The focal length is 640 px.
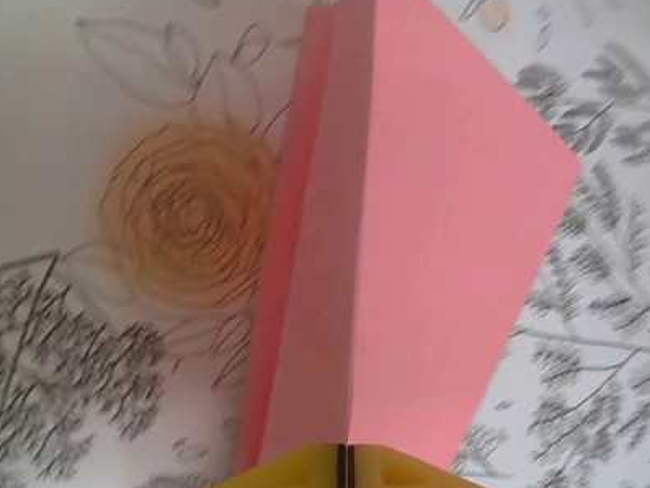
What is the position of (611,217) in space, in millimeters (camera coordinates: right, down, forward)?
(87, -8, 191)

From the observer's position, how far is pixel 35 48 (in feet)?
0.399

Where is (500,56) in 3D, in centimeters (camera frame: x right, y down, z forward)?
(4.8, -5.1, 17.2)

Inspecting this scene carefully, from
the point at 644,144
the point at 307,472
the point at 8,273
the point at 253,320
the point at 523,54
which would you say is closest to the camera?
the point at 307,472

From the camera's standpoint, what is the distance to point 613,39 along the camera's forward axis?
0.192 m

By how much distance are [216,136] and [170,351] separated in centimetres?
4.7

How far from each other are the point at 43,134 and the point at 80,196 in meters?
0.014

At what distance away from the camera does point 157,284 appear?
0.132m

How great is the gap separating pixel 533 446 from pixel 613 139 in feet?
0.310

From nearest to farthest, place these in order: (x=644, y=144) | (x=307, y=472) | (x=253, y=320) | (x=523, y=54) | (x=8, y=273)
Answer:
(x=307, y=472) → (x=8, y=273) → (x=253, y=320) → (x=523, y=54) → (x=644, y=144)

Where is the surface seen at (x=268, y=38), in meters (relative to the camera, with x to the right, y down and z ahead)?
(-0.013, -0.046, 0.143)

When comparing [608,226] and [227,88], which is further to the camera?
[608,226]

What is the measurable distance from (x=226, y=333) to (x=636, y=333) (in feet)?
0.433

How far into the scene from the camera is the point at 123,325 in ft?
0.423

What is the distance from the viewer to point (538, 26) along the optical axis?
17.8 centimetres

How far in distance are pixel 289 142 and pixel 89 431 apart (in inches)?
2.91

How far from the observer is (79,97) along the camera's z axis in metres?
0.125

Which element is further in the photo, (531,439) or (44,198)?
(531,439)

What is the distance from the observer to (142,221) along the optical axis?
130 mm

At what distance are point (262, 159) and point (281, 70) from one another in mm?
21

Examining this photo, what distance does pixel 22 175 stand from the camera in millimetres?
121

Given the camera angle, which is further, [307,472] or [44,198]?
[44,198]

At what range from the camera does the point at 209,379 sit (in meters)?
0.137
